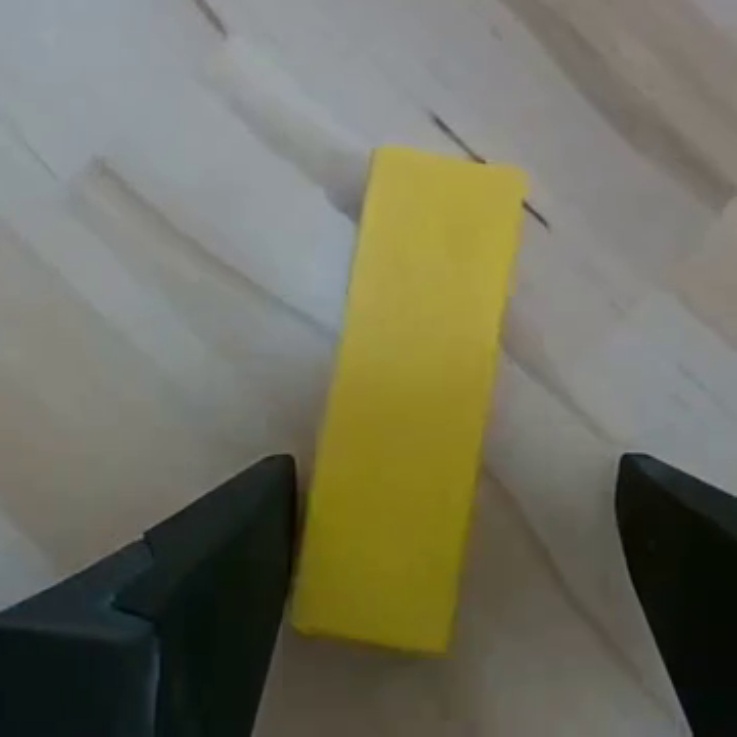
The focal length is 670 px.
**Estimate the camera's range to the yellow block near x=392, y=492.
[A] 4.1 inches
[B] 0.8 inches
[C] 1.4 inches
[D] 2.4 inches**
[A]

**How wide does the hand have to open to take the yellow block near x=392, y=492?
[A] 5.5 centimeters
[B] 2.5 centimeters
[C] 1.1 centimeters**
[B]

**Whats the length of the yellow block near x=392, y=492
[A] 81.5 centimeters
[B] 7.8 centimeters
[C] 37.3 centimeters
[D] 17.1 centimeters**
[B]

